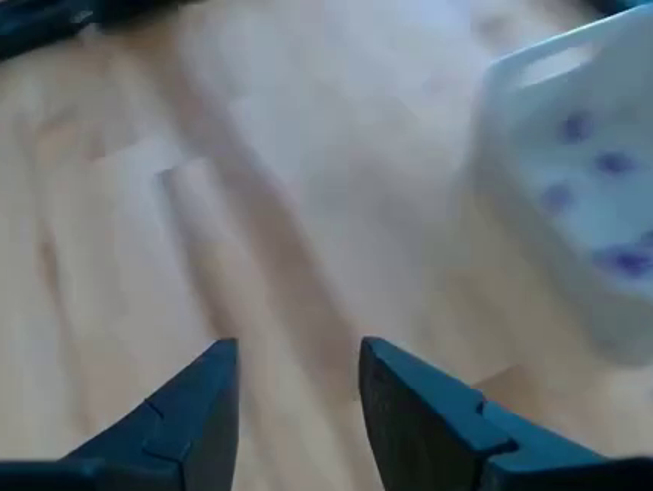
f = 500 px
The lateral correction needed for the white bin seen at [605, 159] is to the right.
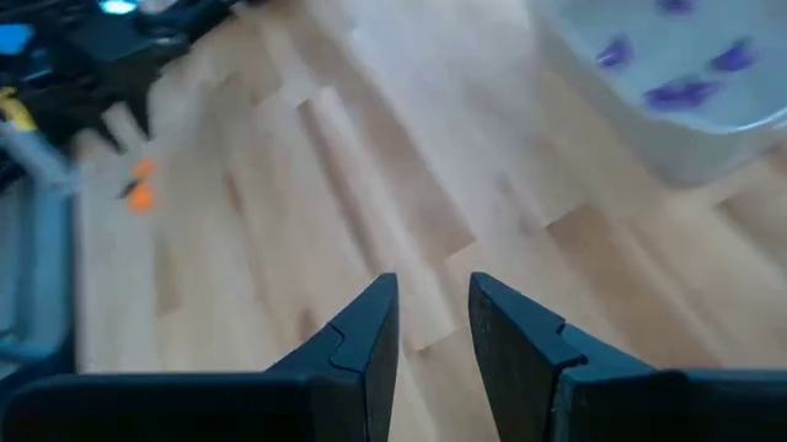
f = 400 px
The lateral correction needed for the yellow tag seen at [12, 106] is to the left.
